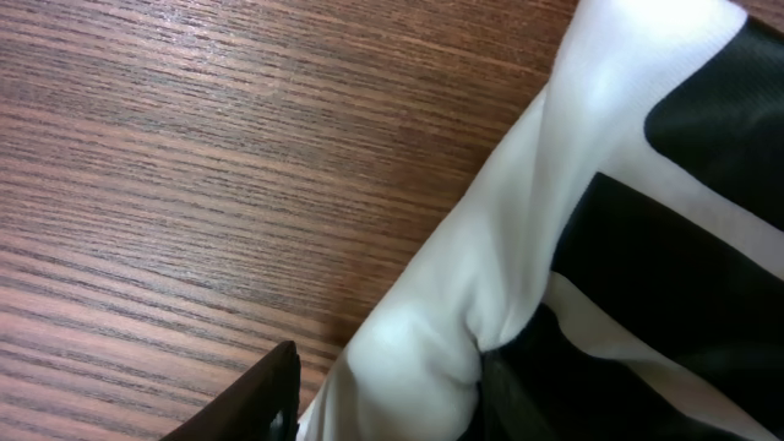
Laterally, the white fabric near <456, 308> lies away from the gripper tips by 0.6 inches to the right.
